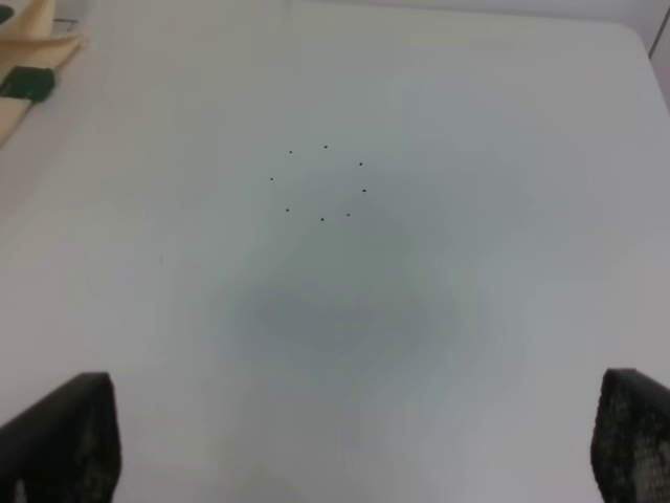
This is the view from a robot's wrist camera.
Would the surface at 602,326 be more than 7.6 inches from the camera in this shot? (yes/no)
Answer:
Yes
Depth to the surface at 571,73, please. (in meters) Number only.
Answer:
0.632
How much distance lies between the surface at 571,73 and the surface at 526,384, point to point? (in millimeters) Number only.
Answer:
357
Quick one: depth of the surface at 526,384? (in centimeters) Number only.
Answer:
41.3
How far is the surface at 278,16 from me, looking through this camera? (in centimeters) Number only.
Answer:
68.2
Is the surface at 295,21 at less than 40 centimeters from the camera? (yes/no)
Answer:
No
